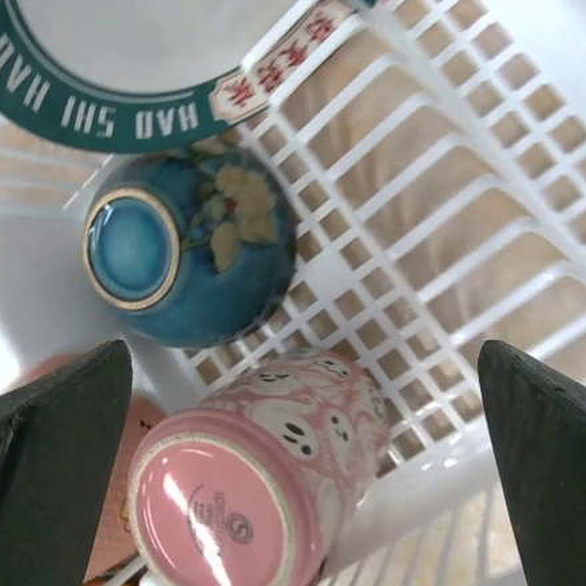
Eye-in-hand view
Q1. With respect to the gripper, is the dish rack at pixel [573, 143] located on the left or on the right?
A1. Right.

Q2. With respect to the gripper, is the pink cup at pixel [254, 467] located on the left or on the right?
A2. Left.

Q3. I need the approach-axis distance from the fingertips to the dish rack at pixel [573, 143].
A3. 145 millimetres.

